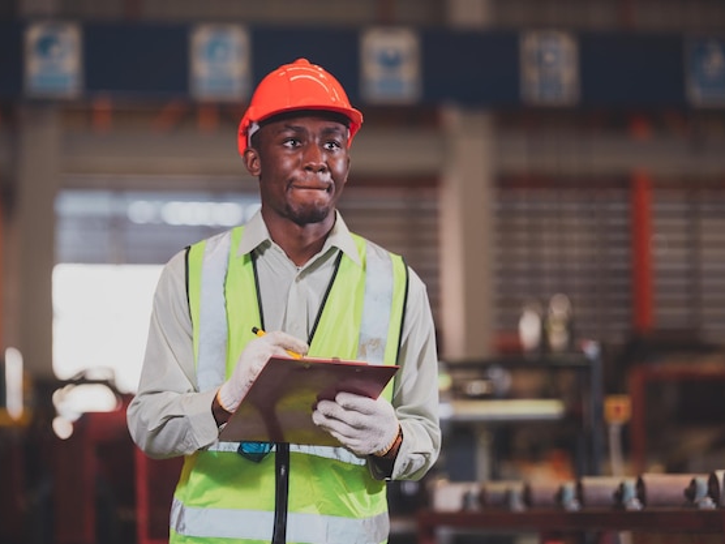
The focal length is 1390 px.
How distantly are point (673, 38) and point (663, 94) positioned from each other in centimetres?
58

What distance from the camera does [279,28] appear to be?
13518mm

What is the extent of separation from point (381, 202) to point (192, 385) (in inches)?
570

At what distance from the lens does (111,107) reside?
1721 cm

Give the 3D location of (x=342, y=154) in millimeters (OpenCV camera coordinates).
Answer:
(-47, -270, 3196)

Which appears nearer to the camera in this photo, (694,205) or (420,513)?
(420,513)

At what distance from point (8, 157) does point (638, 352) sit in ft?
23.2

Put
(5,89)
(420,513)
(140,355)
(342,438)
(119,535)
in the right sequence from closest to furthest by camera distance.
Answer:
(342,438) → (420,513) → (119,535) → (5,89) → (140,355)

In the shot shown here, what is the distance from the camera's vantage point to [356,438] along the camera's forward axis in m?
2.89

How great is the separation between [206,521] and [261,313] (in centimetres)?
48

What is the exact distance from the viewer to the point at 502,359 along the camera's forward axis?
9.73m

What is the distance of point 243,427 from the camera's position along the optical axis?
2.96 meters

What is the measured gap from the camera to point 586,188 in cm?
1767

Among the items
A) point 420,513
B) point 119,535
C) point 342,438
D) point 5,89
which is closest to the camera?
point 342,438

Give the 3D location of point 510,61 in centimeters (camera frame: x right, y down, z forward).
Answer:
(149, -212, 1398)

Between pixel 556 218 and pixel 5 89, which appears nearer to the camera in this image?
pixel 5 89

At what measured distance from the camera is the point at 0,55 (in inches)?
530

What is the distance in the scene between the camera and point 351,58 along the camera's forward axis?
13541 mm

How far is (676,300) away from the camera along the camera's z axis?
17.9 meters

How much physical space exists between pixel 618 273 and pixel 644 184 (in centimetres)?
119

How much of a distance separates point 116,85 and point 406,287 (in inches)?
416

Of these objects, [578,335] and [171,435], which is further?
[578,335]

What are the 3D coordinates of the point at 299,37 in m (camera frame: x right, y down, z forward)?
(-0.62, -2.28, 13.50)
